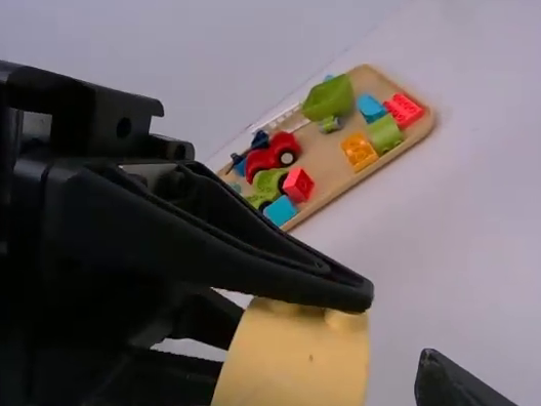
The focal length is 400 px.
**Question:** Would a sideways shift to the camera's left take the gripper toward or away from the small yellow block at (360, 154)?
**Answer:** away from

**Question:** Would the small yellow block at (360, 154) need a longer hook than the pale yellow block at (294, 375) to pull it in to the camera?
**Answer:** yes

